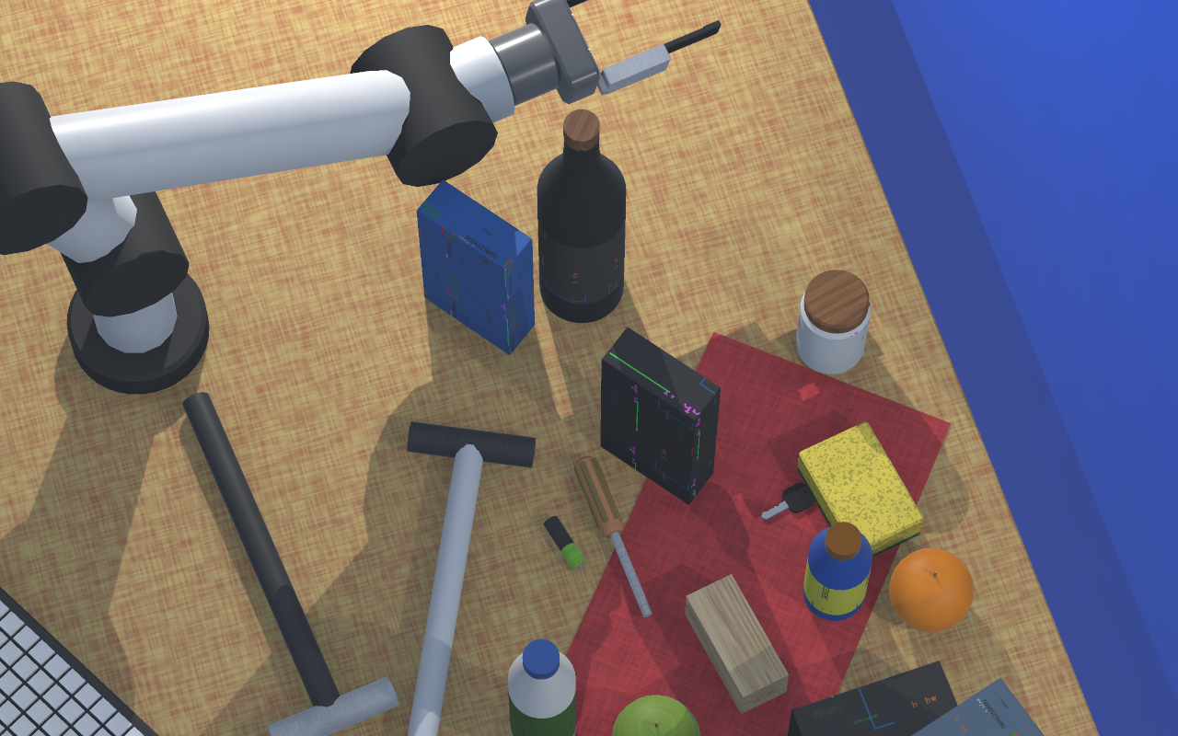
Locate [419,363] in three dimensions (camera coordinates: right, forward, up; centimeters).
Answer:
(-15.1, 315.5, 0.4)

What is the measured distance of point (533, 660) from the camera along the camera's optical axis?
112.16 inches

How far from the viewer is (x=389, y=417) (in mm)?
3133

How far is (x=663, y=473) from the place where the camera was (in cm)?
307.4

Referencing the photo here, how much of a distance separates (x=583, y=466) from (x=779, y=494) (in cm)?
17.4

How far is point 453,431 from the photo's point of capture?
10.169 feet

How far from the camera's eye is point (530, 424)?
10.271 ft

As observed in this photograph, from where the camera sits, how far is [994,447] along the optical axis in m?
3.855

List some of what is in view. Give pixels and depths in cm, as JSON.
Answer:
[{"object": "bottle", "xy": [837, 572], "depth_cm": 296.7}, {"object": "hammer", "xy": [282, 593], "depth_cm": 303.7}]

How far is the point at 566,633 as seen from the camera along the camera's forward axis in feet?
10.004

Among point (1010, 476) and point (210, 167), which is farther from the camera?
point (1010, 476)

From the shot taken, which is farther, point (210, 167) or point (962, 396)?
point (962, 396)

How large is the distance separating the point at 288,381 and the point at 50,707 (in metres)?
0.364

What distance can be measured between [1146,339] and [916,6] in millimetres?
607

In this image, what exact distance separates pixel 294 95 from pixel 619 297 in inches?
15.71

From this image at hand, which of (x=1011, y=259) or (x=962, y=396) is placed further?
(x=1011, y=259)

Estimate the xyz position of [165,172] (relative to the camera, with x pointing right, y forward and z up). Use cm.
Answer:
(-34.2, 286.2, 15.8)

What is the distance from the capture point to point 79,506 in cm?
309.8
